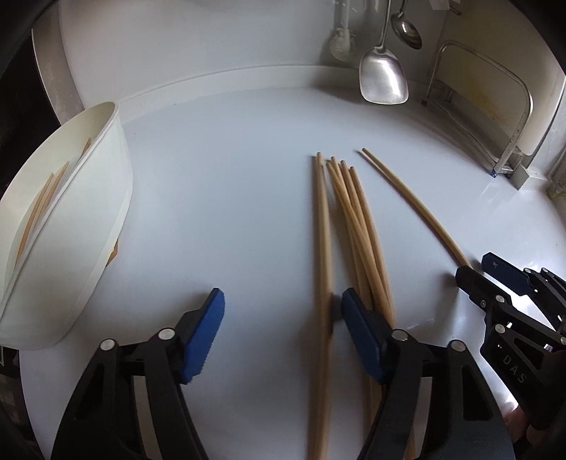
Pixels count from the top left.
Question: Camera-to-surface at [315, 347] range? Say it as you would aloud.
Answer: eleven centimetres

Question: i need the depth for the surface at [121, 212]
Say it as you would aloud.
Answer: fourteen centimetres

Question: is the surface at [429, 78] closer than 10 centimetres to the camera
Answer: no

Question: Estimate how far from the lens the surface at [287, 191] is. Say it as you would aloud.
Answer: seventeen centimetres

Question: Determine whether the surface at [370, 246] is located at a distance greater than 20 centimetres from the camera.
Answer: no

